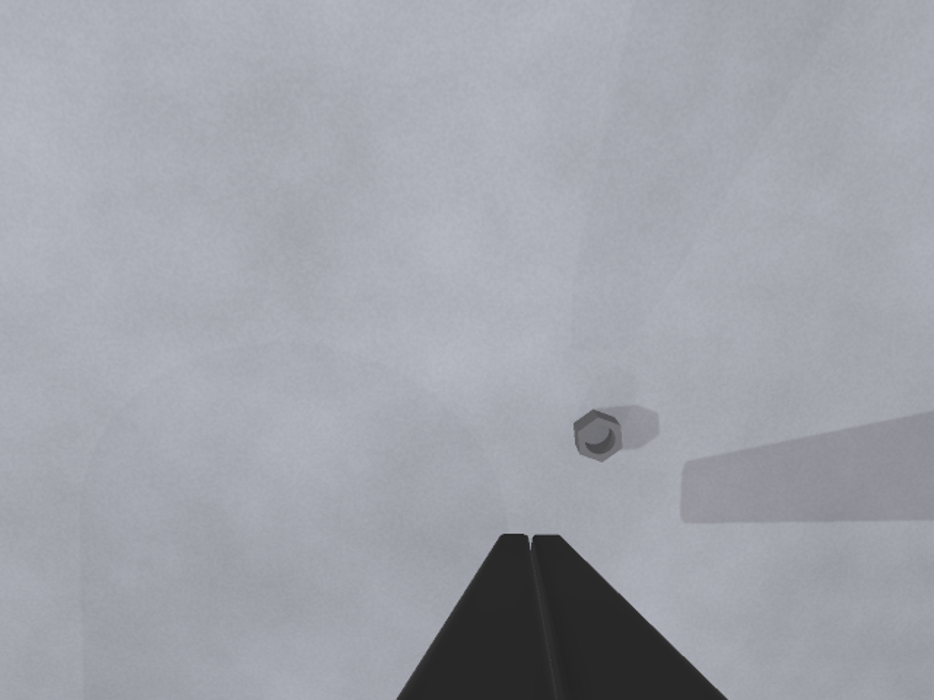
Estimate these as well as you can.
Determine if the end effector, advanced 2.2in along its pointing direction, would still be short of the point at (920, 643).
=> nope
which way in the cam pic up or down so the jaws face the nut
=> up
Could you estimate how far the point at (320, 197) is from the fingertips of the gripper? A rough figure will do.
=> ~3in
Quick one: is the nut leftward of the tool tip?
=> nope
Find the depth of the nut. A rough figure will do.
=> ~5in
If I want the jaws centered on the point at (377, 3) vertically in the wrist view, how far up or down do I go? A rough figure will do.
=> up 4in
